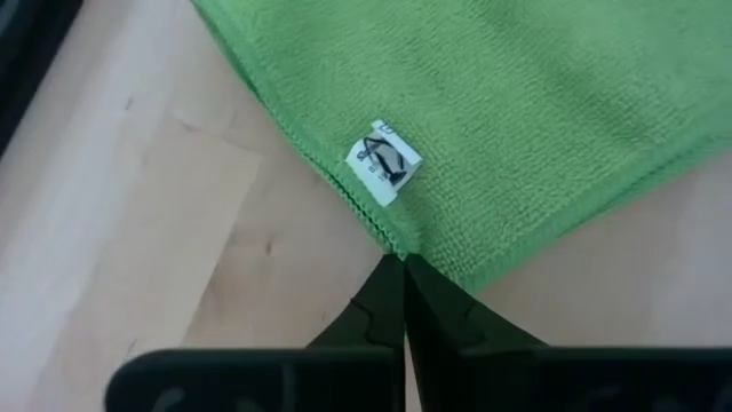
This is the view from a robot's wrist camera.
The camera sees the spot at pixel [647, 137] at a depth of 117 mm.
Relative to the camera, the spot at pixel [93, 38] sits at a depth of 161 mm.
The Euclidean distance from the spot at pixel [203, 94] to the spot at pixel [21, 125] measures 85 mm.
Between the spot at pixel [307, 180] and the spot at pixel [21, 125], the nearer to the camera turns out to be the spot at pixel [307, 180].
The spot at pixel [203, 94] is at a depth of 150 mm.
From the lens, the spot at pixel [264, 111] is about 145 mm away.
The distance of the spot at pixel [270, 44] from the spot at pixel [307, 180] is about 53 mm.
